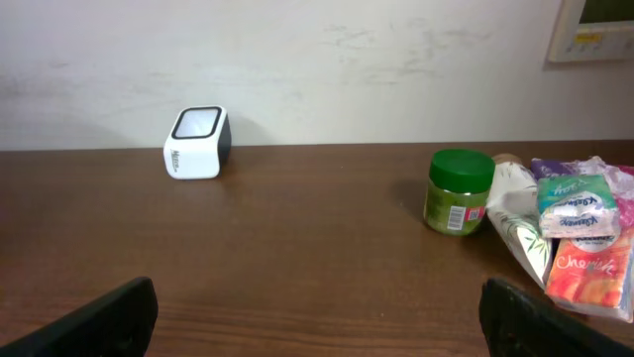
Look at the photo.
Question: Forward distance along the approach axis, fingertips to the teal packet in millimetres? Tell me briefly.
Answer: Still 162 millimeters.

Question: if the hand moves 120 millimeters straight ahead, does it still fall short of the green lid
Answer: yes

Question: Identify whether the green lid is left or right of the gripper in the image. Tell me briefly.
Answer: It's right for the green lid.

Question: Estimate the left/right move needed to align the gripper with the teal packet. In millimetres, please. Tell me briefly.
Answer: Just about 224 millimeters to the right.

